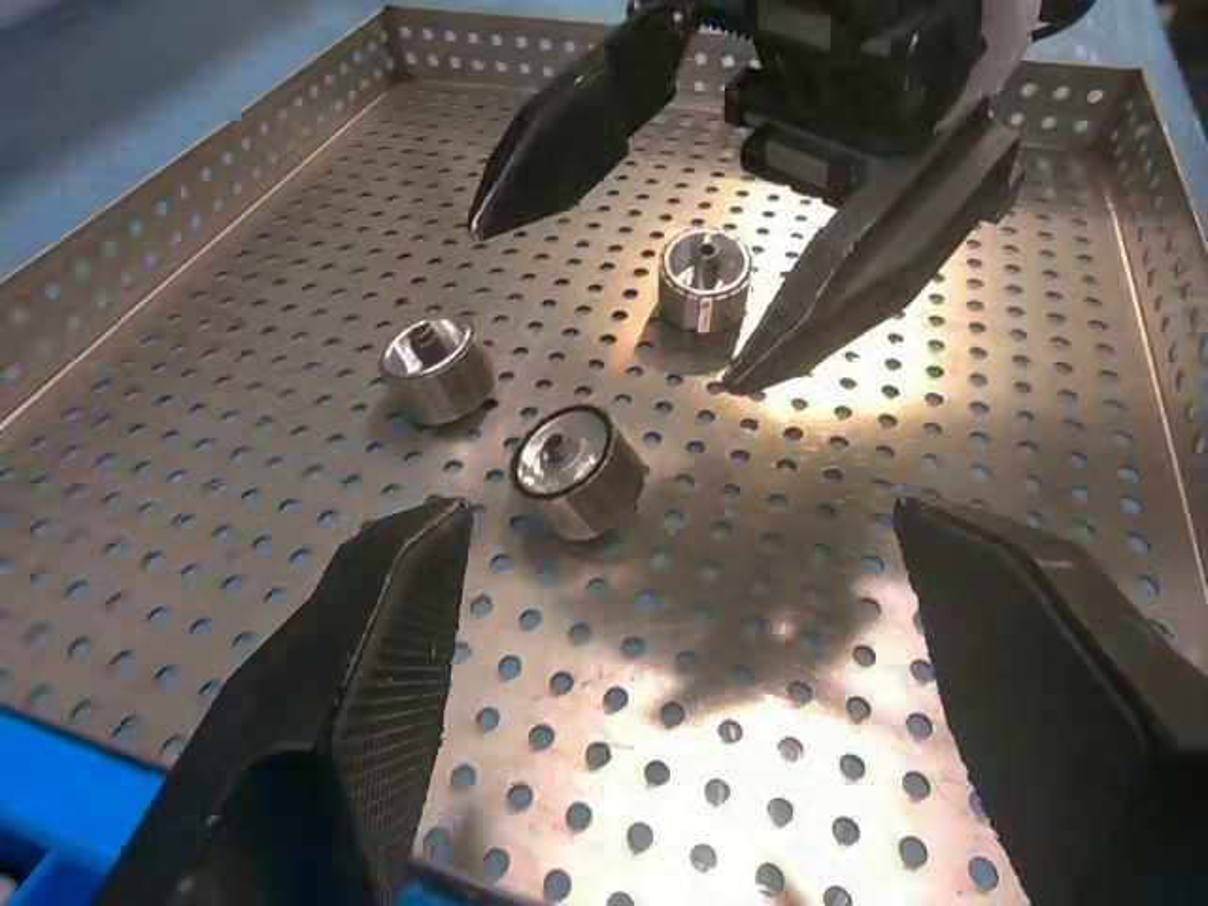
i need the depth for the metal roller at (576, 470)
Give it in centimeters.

20.8cm.

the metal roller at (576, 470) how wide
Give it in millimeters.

32mm.

